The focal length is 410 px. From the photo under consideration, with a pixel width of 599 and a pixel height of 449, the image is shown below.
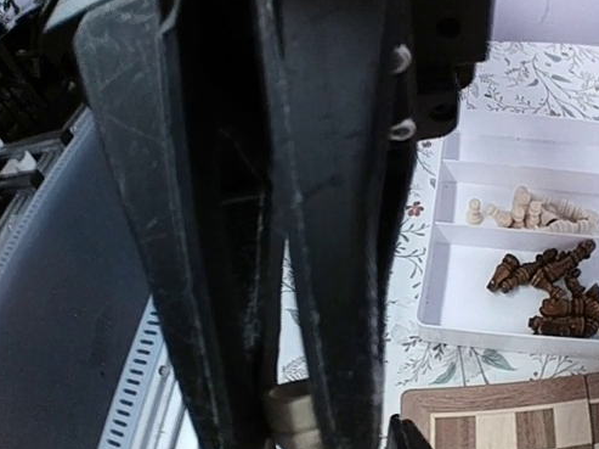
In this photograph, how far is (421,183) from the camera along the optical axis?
0.432m

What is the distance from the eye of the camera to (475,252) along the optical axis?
36.1 centimetres

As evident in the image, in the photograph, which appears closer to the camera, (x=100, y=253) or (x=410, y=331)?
(x=410, y=331)

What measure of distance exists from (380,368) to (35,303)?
574 millimetres

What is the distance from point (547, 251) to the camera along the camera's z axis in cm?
32.6

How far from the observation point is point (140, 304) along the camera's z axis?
43.0 cm

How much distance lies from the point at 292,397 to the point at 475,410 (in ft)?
0.851

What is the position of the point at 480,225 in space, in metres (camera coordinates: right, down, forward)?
(0.161, 0.001, 0.345)

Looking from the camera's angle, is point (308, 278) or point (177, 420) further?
point (177, 420)

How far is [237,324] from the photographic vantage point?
58mm

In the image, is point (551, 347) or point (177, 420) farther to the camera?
point (177, 420)

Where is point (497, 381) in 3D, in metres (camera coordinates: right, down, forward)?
(0.156, 0.125, 0.287)

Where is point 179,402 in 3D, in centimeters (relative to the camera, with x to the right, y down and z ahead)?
(-11.3, 16.4, 35.0)

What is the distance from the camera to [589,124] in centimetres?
37.6

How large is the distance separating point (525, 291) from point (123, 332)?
15.88 inches

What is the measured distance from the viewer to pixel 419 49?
0.089 m

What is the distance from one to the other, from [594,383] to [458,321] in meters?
0.127

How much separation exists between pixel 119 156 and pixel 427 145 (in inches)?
17.80

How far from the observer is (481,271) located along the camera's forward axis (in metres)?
0.347

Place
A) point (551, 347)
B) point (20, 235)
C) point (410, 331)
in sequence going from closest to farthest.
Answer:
1. point (551, 347)
2. point (410, 331)
3. point (20, 235)

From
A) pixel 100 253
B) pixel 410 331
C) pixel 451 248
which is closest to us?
pixel 410 331

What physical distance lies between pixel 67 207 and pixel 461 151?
57.5 centimetres

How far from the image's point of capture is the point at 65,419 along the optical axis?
1.191ft
